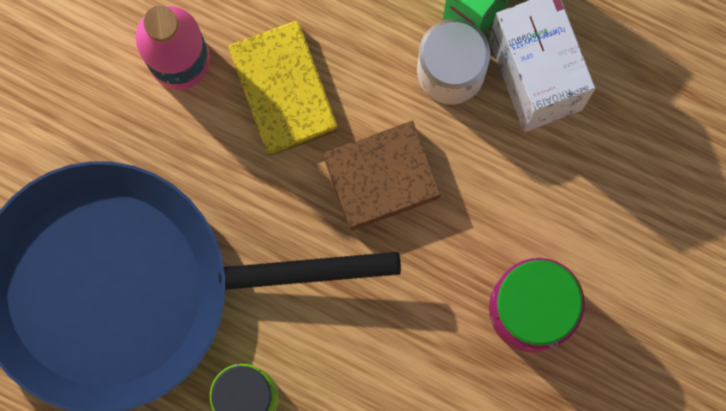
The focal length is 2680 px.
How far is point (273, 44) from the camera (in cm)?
257.6
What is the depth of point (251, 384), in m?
2.45
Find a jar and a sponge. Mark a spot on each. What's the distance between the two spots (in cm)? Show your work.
Jar: pixel (536, 305), depth ≈ 246.2 cm
Sponge: pixel (282, 87), depth ≈ 257.2 cm
Offset in the image plane ≈ 31.3 cm
Depth offset = 257.2 - 246.2 = 11.0 cm
Straight-line distance = √(offset in the image plane² + depth offset²) = √(31.3² + 11.0²) = 33.2 cm
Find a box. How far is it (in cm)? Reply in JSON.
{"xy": [540, 62], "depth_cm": 243.4}
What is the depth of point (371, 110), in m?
2.60
